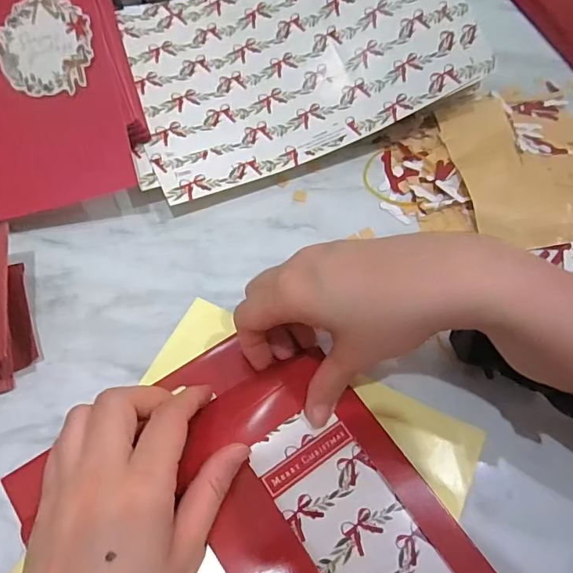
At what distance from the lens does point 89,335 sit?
1.029 ft

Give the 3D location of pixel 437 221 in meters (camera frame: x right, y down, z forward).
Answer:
(0.122, -0.050, 0.359)

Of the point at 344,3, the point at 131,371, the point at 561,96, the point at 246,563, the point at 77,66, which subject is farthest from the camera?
the point at 561,96

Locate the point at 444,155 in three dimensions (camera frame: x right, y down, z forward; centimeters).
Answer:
(13.5, -10.9, 38.3)

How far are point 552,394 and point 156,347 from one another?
0.800ft

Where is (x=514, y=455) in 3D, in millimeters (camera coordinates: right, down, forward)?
(147, 110, 275)

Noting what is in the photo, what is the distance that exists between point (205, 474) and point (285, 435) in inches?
2.08

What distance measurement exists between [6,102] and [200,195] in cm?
14.7

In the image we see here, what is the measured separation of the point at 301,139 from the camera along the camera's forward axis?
1.204 feet

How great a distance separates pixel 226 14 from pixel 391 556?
16.80 inches

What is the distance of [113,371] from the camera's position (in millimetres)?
302

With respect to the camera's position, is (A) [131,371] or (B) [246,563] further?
(A) [131,371]

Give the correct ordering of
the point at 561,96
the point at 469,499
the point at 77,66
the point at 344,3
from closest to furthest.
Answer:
the point at 469,499, the point at 77,66, the point at 344,3, the point at 561,96

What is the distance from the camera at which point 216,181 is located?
1.156 feet

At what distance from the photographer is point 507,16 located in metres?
0.49

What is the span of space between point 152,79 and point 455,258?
302 mm

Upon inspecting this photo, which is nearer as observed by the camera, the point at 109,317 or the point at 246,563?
the point at 246,563

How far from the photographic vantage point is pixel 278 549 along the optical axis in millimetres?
234

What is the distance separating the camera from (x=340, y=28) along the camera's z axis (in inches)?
15.15

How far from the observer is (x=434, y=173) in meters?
0.38

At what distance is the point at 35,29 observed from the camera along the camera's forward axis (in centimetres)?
34.5

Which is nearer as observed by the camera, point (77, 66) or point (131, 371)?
point (131, 371)

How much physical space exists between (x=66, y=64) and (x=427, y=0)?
277 mm
